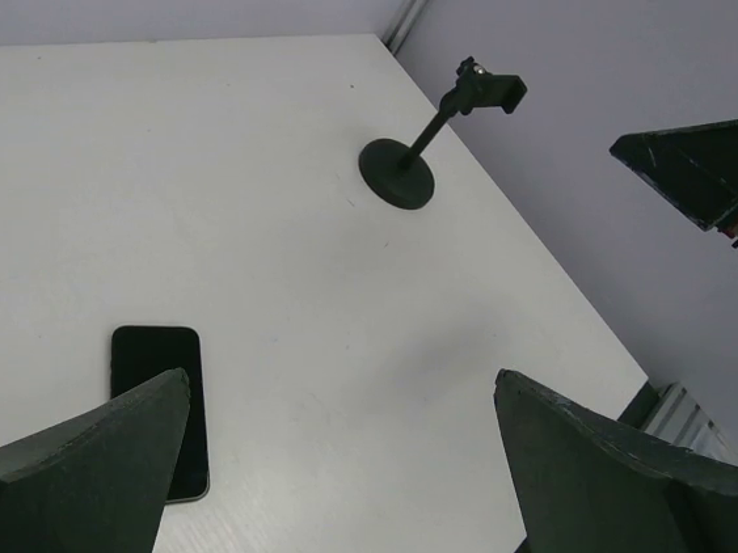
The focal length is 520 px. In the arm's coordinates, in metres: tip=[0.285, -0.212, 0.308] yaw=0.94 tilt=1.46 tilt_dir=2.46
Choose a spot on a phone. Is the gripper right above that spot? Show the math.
Phone: pixel (143, 350)
Where the gripper would land: (165, 539)
Error right in the image ≈ -0.044 m
Error up in the image ≈ 0.142 m
Image right, in the arm's axes = (cos(yaw), sin(yaw)) = (cos(0.94), sin(0.94)) = (0.590, 0.808)
Image up, in the arm's axes = (-sin(yaw), cos(yaw)) = (-0.808, 0.590)
Move = error right × image right + error up × image up = -0.044 × (0.590, 0.808) + 0.142 × (-0.808, 0.590) = (-0.141, 0.048) m
Target = tip + move = (0.285, -0.212) + (-0.141, 0.048) = (0.144, -0.164) m
Distance to move = √((-0.141)² + 0.048²) = 0.149 m
Lined up (within 0.02 m)? 0.149 ≥ 0.02, so no
